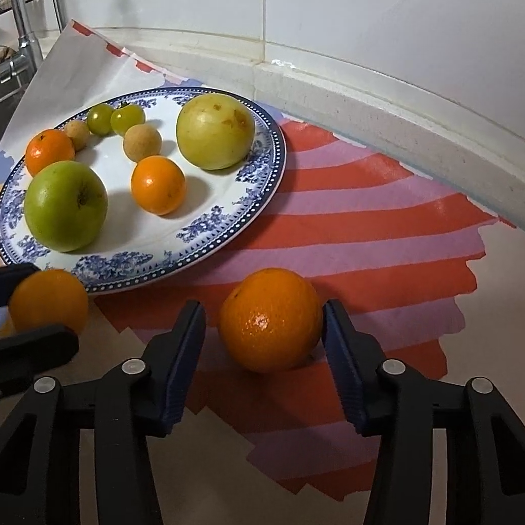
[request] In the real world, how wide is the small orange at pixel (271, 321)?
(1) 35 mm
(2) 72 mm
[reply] (1)
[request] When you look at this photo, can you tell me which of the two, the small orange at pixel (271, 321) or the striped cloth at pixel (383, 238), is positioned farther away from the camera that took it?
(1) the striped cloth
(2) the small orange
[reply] (1)
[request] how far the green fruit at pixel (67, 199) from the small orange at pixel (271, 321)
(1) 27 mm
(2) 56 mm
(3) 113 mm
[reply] (3)
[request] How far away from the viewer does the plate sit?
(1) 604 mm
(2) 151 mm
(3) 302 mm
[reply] (2)
